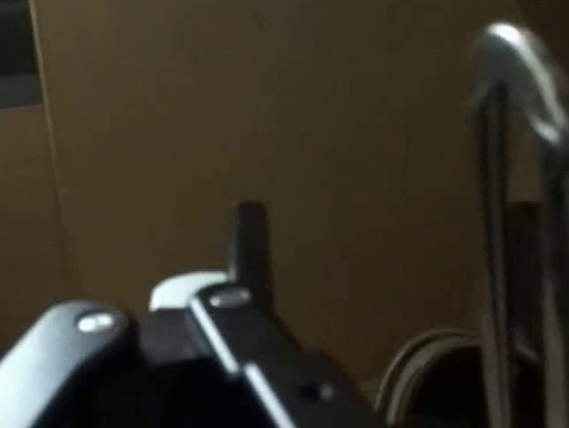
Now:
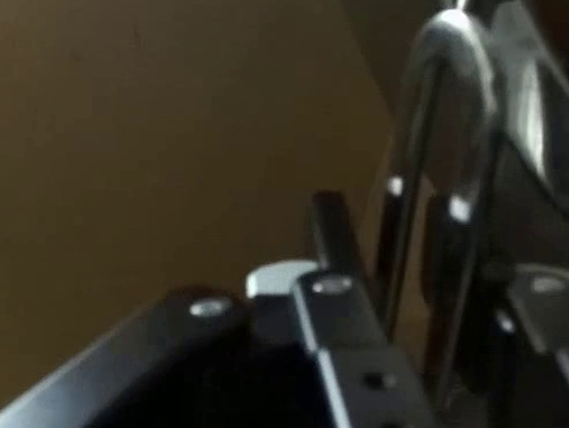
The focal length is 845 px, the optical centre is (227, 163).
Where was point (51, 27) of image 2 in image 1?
[163, 26]
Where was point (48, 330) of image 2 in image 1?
hidden
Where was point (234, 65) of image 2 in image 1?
[364, 35]
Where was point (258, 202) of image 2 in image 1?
[395, 169]
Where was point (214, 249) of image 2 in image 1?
[351, 220]
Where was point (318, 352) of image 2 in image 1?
on the gripper
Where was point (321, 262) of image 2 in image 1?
on the gripper
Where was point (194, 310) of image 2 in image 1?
on the gripper
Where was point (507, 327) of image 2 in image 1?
on the gripper
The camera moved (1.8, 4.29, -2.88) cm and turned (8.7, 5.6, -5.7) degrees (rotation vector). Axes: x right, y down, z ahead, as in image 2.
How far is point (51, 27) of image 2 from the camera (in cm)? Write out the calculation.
Same point in image 1: (163, 26)
Lens distortion: small
Corrected for the turn = (163, 26) rotated by (-8.7, -5.6, 5.7) degrees = (88, 145)
Shift in y = 145 - 27 = 118 px
Pixels from centre = 145 - 163 = -18 px
Depth = (focal length × move down - pixels from centre × move ahead) / shift = (845 × 4.29 - (-18) × (-2.88)) / 118 = (3625.05 - 51.84) / 118 = 3573.21 / 118 = 30.3 cm
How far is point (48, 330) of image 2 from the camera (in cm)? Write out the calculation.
Same point in image 1: hidden, so can't triangulate
Estimated depth ≈ 38.5 cm
